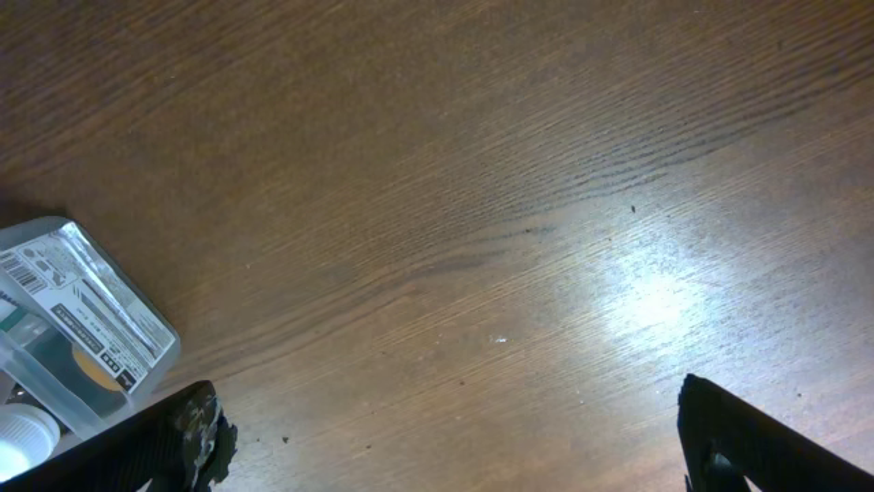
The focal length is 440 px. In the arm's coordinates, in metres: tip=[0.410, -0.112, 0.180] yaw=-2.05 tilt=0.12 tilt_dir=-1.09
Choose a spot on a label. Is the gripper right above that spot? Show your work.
Label: at (89, 301)
Spot straight below the gripper: (413, 201)
Gap right in the image ≈ -0.175 m
Gap up in the image ≈ -0.043 m
Image right, in the arm's axes = (cos(yaw), sin(yaw)) = (cos(-2.05), sin(-2.05)) = (-0.461, -0.887)
Image up, in the arm's axes = (-sin(yaw), cos(yaw)) = (0.887, -0.461)
Move = gap right × image right + gap up × image up = -0.175 × (-0.461, -0.887) + (-0.043) × (0.887, -0.461) = (0.043, 0.175) m
New position = tip + move = (0.410, -0.112) + (0.043, 0.175) = (0.453, 0.063) m
Distance to move = √(0.043² + 0.175²) = 0.180 m
Lined up (within 0.02 m)? 0.180 ≥ 0.02, so no
